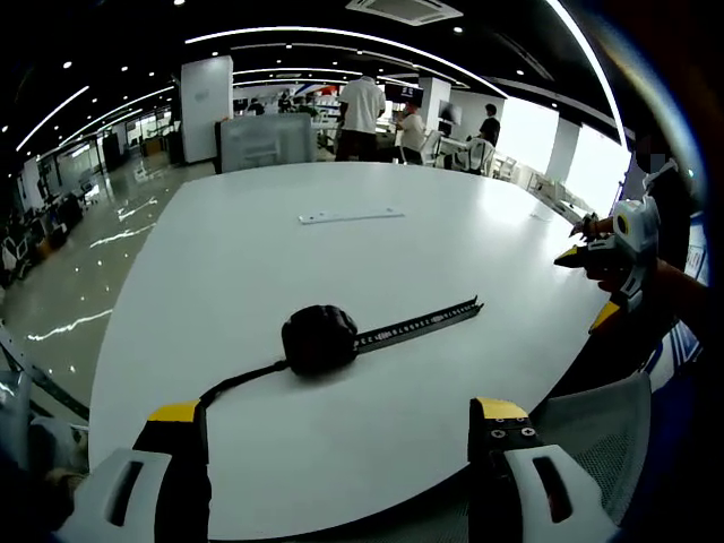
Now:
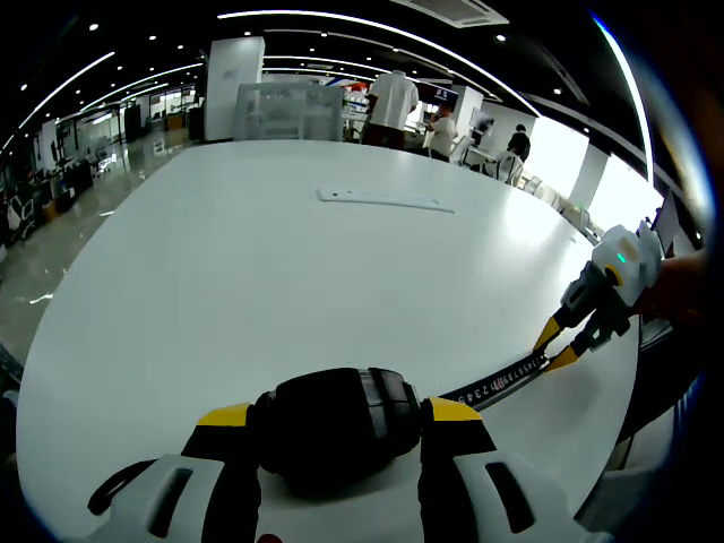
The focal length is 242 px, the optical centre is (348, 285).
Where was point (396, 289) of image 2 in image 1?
[355, 277]
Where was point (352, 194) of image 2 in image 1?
[326, 215]
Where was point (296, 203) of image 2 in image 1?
[287, 228]
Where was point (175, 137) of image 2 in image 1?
[155, 162]
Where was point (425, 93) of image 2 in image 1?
[392, 92]
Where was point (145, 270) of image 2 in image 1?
[194, 286]
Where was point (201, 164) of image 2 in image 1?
[205, 200]
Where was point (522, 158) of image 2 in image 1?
[492, 143]
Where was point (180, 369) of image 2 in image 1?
[236, 334]
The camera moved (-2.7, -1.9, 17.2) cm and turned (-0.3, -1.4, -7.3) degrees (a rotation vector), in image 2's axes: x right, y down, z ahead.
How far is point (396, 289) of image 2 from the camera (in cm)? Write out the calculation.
Match in image 1: (355, 277)
Lens distortion: small
With the camera's turn undone = (355, 277) rotated by (0.3, 1.4, 7.3) degrees = (362, 277)
Disparity in x = 362 − 396 = -34 px
Pixels from centre = 362 − 348 = 14 px
Depth = (focal length × move right − pixels from centre × move ahead) ÷ disparity = (242 × (-2.7) − 14 × 17.2) ÷ (-34) = (-653.4 − 240.8) ÷ (-34) = -894.2 ÷ (-34) = 26.3 cm
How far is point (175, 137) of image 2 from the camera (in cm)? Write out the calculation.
Match in image 1: (155, 162)
Lens distortion: too large to triangulate
Depth ≈ 366.3 cm
